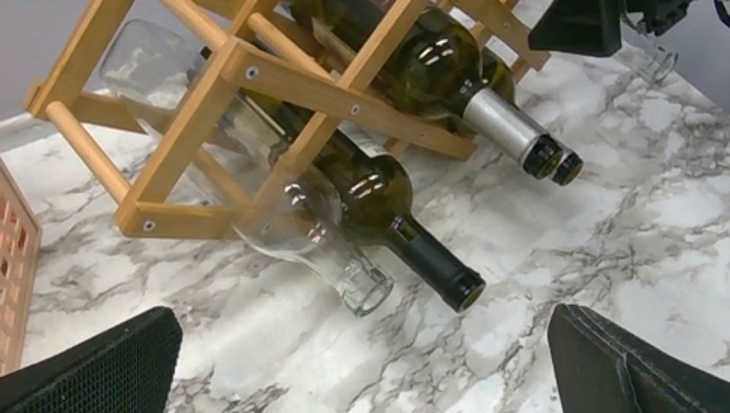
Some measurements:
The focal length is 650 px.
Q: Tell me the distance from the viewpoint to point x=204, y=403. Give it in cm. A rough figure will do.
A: 47 cm
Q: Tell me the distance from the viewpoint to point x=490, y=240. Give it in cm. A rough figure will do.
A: 57 cm
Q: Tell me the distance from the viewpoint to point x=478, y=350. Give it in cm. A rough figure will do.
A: 51 cm
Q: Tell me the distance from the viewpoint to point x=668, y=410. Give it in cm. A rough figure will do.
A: 9 cm
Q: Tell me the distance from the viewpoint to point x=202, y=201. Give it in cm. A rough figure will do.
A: 44 cm
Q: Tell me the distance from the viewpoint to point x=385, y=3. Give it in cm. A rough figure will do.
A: 46 cm
